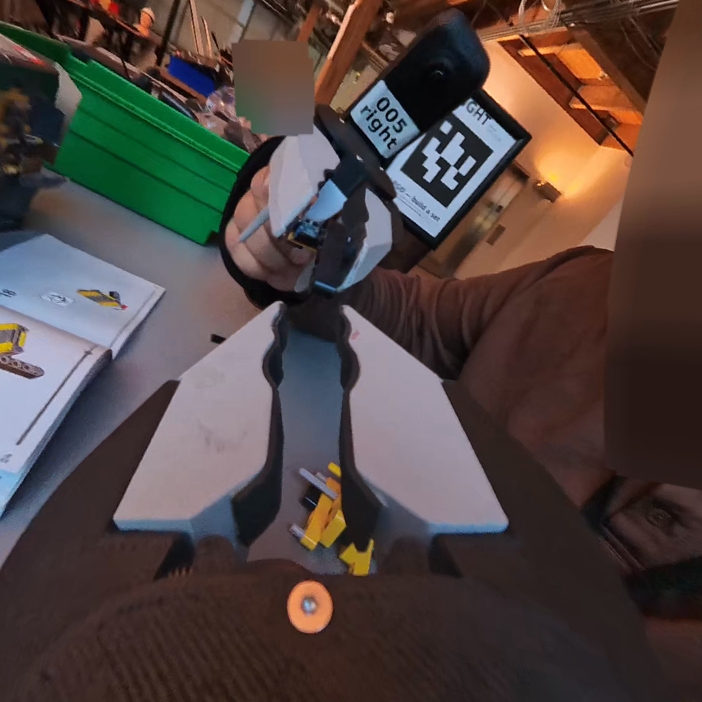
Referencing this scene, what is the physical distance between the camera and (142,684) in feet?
0.137

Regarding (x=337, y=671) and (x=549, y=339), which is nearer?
(x=337, y=671)

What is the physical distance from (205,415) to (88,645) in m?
0.044

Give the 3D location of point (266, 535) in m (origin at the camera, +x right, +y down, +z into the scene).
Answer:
(-0.046, 0.098, 0.200)

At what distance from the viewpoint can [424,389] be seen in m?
0.095

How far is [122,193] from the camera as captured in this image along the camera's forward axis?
0.410 meters

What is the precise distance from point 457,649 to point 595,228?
5.424 meters

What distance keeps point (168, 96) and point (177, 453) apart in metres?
0.918

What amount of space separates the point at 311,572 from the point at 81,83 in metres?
0.476

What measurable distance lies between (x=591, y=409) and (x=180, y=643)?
332mm

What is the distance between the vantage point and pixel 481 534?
66mm

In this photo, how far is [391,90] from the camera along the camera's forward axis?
0.760 feet

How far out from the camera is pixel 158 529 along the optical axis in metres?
0.061

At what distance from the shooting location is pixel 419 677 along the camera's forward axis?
46 millimetres

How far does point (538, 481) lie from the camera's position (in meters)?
0.075

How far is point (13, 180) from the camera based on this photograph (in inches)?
9.40

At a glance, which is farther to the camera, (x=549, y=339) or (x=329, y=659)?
(x=549, y=339)

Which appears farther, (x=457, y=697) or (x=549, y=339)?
(x=549, y=339)

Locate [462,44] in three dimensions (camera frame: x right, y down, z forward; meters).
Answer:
(0.058, -0.165, 0.207)

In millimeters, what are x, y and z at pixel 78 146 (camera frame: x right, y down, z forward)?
(-296, -221, 375)

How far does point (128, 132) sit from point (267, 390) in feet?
1.424
